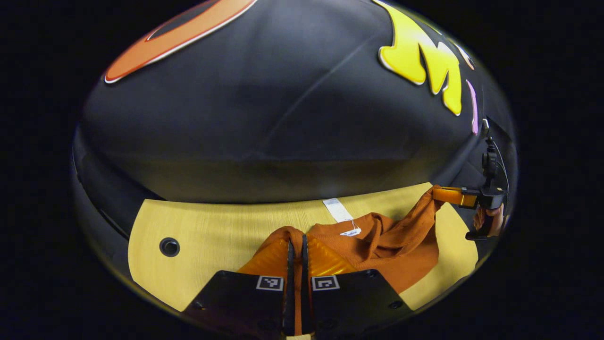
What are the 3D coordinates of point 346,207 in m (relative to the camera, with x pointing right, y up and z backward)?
(0.109, -0.092, -0.342)

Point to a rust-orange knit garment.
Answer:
(391,245)

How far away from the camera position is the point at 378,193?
0.398 m

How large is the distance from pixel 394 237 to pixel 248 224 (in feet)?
0.972

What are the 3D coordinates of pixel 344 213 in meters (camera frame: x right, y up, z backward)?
(0.101, -0.105, -0.326)

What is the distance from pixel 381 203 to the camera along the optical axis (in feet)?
1.206

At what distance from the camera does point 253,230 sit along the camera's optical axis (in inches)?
9.99

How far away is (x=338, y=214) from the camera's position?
0.321 meters

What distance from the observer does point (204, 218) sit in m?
0.249

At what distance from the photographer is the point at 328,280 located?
0.061 m

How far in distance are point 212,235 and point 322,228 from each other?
8.48 inches

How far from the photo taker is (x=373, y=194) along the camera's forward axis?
1.284ft

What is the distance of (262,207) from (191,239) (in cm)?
17.0

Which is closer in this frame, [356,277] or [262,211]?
[356,277]

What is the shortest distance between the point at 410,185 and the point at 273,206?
0.490m

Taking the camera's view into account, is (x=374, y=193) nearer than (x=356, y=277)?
No

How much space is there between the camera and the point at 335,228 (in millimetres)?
284

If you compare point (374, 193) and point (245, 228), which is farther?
point (374, 193)

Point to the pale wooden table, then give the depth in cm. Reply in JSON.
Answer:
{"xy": [212, 232], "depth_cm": 22.8}

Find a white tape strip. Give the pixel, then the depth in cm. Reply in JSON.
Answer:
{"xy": [334, 208], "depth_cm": 33.1}

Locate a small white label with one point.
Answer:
[350, 232]
